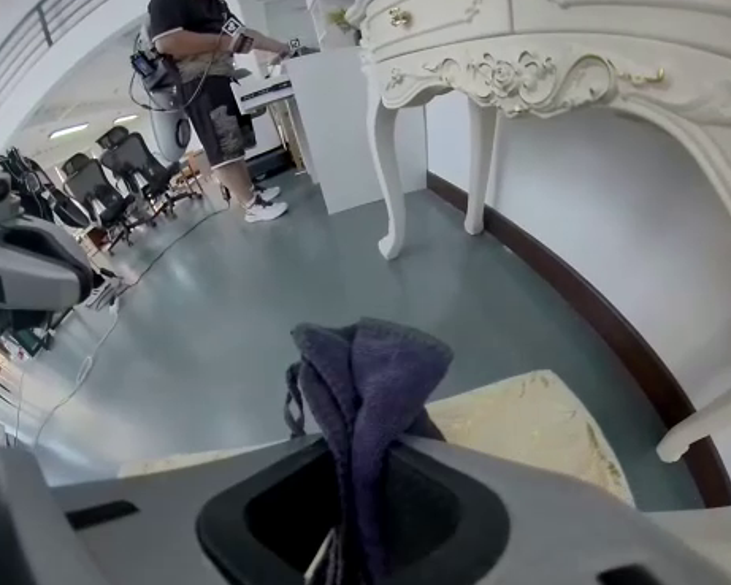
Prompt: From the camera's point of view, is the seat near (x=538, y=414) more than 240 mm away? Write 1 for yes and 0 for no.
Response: 0

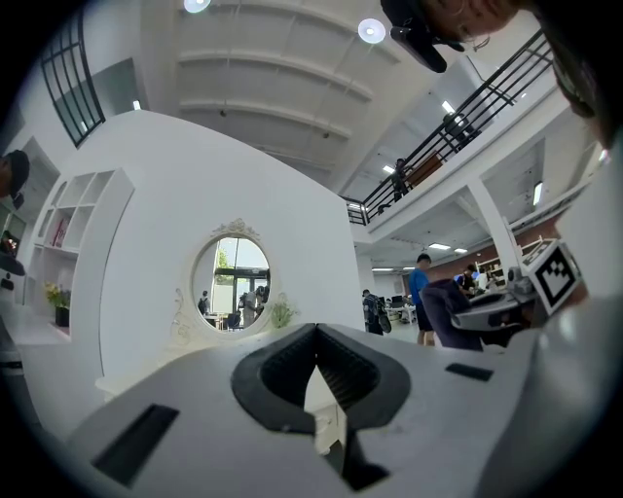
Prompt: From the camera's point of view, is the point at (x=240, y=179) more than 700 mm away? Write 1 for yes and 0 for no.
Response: 1

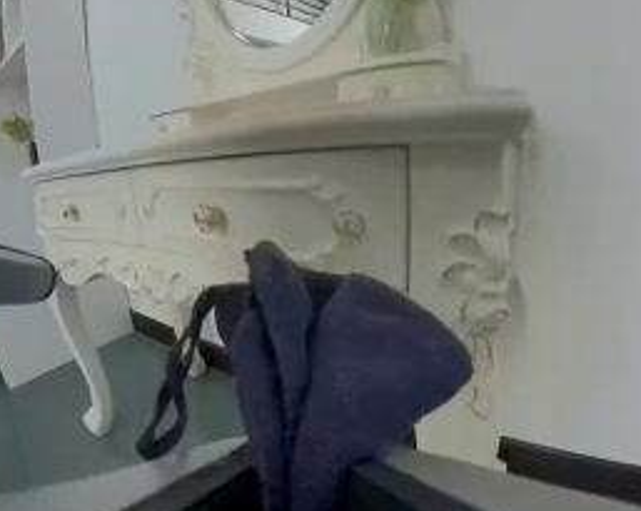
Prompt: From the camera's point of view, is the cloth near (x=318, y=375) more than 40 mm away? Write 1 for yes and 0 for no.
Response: 1

